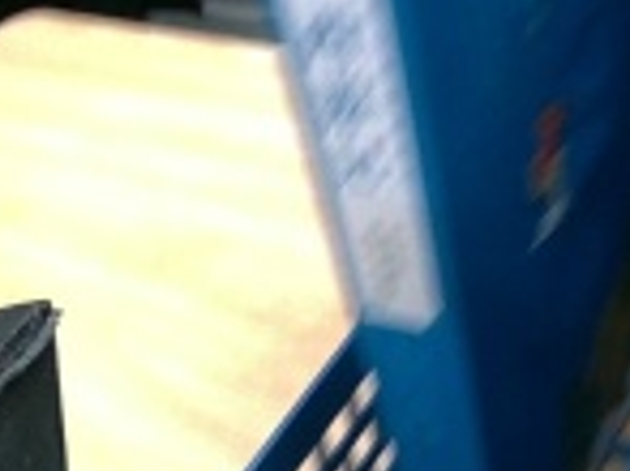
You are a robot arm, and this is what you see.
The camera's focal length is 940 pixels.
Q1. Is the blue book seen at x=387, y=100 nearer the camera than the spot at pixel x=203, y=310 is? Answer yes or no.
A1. yes

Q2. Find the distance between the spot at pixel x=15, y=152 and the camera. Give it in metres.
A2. 0.542

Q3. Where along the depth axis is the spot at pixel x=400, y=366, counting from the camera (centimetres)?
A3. 21.6

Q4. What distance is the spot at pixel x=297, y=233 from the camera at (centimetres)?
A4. 43.8

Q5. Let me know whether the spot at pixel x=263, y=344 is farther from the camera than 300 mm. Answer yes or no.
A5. yes

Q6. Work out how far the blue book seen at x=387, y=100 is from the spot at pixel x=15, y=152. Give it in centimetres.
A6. 41.9

